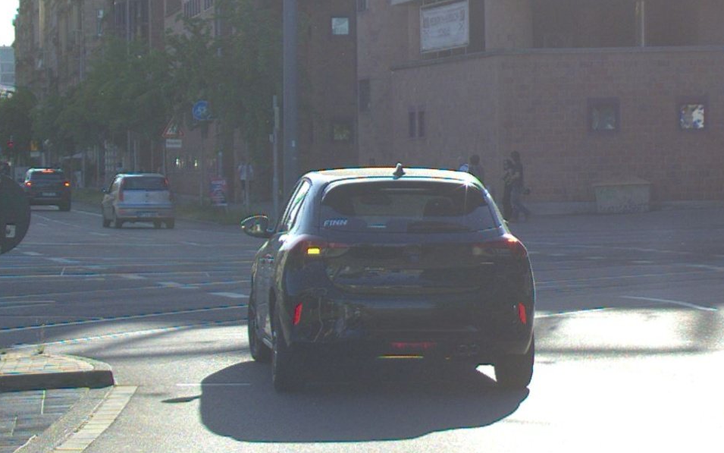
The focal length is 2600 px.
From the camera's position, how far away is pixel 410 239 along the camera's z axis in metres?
16.2

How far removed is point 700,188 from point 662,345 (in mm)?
49820

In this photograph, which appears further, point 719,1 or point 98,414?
point 719,1

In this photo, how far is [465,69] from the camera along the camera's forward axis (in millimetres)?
76208

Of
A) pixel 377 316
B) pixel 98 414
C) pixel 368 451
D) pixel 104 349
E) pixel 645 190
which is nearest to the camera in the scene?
pixel 368 451

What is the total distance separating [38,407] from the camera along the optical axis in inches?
628

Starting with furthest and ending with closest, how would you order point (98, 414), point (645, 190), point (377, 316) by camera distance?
point (645, 190) → point (377, 316) → point (98, 414)

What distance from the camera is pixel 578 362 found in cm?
1914

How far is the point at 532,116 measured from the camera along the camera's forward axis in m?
70.5

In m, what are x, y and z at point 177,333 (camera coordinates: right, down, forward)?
(-1.68, 0.97, 23.79)

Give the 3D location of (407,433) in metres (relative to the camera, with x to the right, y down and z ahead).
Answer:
(0.25, 1.11, 14.08)

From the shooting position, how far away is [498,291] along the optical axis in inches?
639

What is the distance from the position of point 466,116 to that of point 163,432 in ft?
204

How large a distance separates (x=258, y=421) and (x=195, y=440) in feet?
3.98

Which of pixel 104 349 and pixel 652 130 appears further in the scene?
pixel 652 130

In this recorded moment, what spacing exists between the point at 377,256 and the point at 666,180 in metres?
53.2

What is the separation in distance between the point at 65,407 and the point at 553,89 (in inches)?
2179

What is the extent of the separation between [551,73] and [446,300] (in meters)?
54.7

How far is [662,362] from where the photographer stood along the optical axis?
1906 centimetres

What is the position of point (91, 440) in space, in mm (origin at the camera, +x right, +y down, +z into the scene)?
(-1427, 1119, 13781)

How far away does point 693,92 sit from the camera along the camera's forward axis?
70156 mm

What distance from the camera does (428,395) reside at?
1648 centimetres

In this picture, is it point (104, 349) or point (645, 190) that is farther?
point (645, 190)
